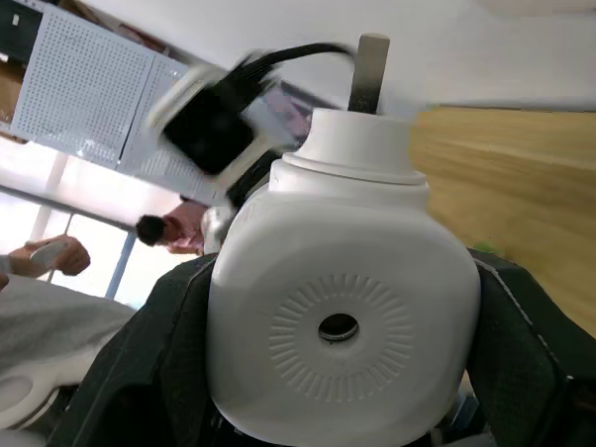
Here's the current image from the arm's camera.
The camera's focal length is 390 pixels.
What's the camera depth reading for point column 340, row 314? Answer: 8.3cm
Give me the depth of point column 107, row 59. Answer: 115.2cm
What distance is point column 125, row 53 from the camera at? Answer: 115.7cm
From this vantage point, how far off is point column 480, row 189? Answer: 44.6cm
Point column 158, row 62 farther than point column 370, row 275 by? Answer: 110.7cm
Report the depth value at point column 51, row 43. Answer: 110.5cm
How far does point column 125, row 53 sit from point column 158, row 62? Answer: 9.9cm
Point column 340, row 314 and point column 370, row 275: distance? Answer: 1.3cm
